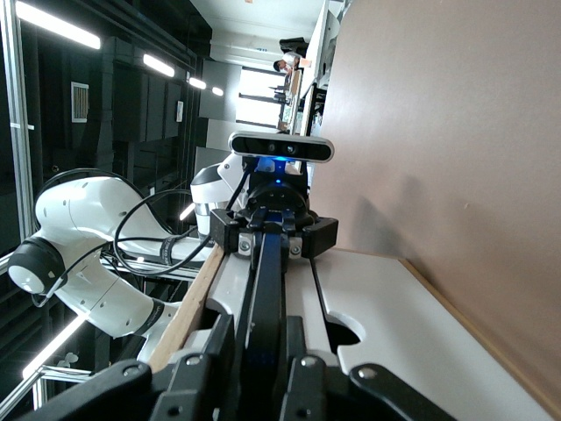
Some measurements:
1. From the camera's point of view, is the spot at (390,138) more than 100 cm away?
No
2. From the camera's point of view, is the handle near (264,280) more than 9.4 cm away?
Yes
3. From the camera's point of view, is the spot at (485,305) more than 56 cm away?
No
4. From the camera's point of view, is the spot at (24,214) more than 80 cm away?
Yes
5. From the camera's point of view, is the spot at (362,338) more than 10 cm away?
Yes
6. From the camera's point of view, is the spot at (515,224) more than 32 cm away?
No
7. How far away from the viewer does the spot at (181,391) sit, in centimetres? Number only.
9.8
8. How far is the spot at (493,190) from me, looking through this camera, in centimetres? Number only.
24.6
